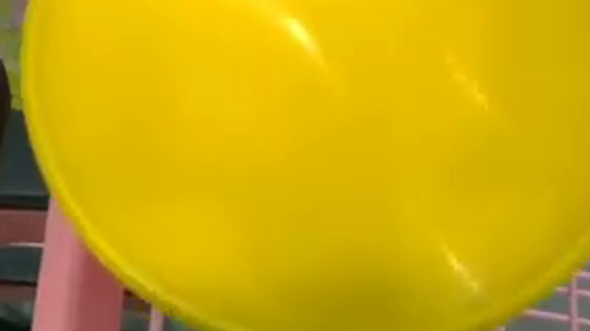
Question: In this picture, how far from the camera is pixel 164,47? A rough figure will do.
Answer: 8 centimeters.

Question: Could you figure out which of pixel 9,269 and pixel 379,89 is farther away?
Answer: Pixel 9,269.

Question: For this image, determine the depth of pixel 195,116. A rough figure will do.
Answer: 8 centimeters.

